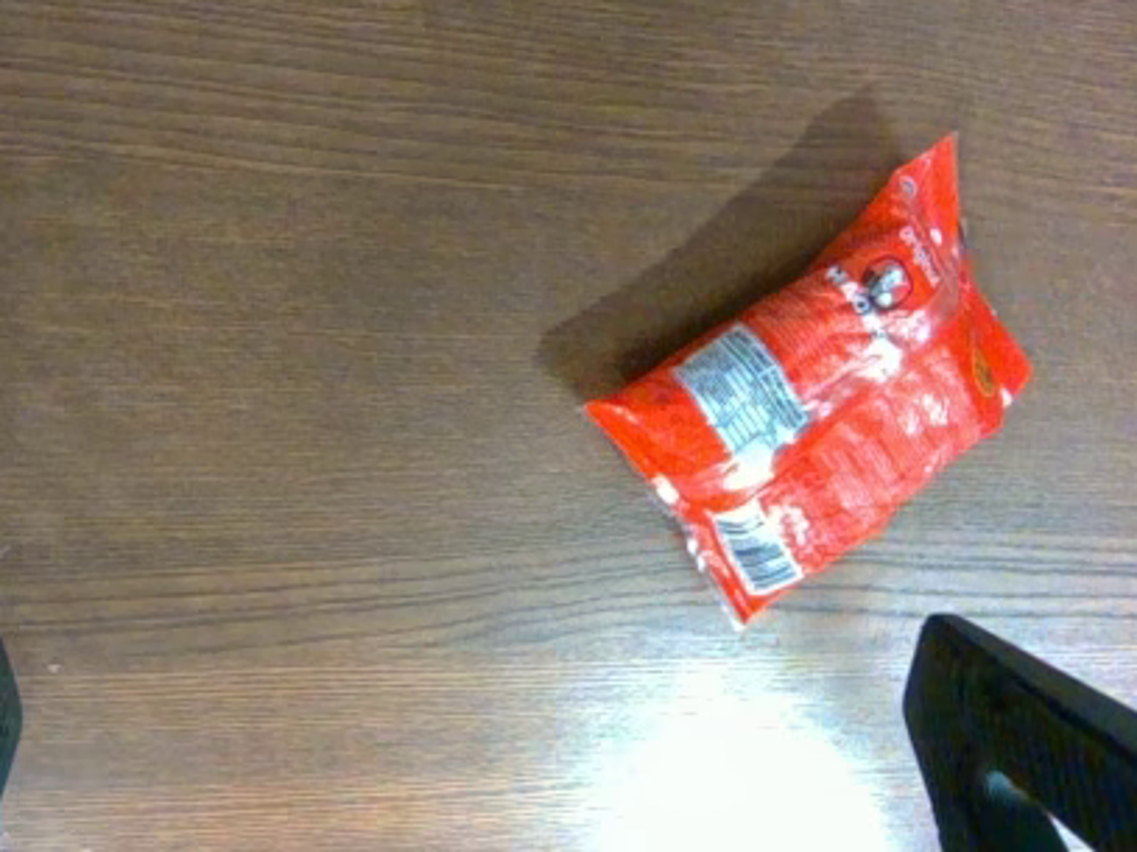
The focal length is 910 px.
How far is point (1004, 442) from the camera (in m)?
0.373
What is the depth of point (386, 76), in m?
0.311
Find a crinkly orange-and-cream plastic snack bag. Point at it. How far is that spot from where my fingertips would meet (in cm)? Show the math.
Where the fingertips would meet: at (461, 672), depth ≈ 9.5 cm
Crinkly orange-and-cream plastic snack bag: at (811, 409), depth ≈ 31.2 cm
Forward = object depth - fingertip depth = 31.2 - 9.5 = 21.7 cm
Right of the fingertips ≈ 11.8 cm
Down from the fingertips ≈ -1.4 cm
Straight-line distance = √(forward² + right² + down²) = √(21.7² + 11.8² + (-1.4)²) = 24.7 cm
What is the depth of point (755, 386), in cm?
30.9
